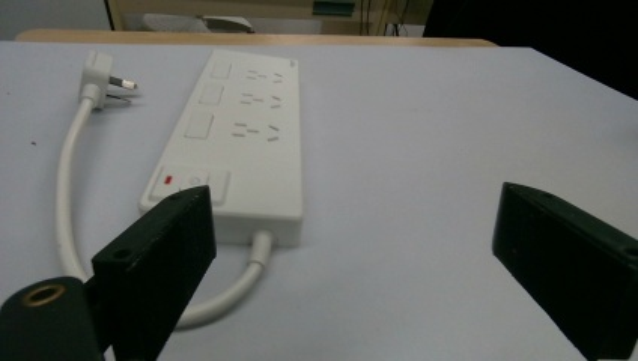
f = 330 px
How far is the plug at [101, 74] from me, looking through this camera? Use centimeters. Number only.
23.9
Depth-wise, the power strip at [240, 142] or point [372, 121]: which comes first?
power strip at [240, 142]
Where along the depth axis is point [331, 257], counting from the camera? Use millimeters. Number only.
191
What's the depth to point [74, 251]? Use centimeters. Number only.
15.8
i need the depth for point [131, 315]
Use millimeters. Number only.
62
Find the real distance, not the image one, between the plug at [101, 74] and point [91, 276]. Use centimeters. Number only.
15.7
